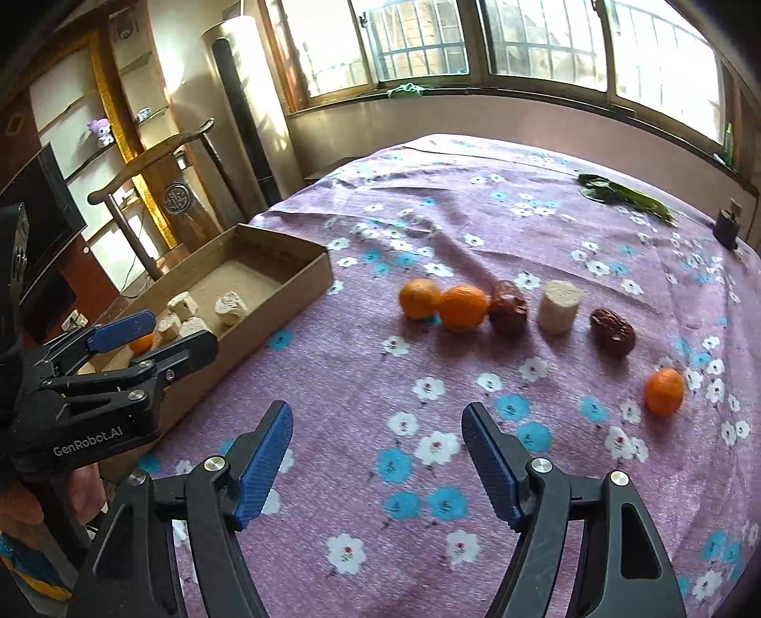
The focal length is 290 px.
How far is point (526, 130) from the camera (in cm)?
90.0
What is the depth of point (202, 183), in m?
1.545
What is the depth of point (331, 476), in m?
0.159
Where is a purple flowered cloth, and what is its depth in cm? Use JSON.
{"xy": [379, 520], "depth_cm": 13.6}
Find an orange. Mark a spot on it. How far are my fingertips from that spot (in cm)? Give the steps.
Where the fingertips would meet: pixel (378, 408), depth ≈ 12.9 cm
Orange: pixel (463, 307), depth ≈ 19.4 cm
Ahead = object depth - fingertip depth = 19.4 - 12.9 = 6.5 cm
Right of the fingertips ≈ 5.9 cm
Down from the fingertips ≈ -5.0 cm
Total distance = √(ahead² + right² + down²) = √(6.5² + 5.9² + (-5.0)²) = 10.1 cm
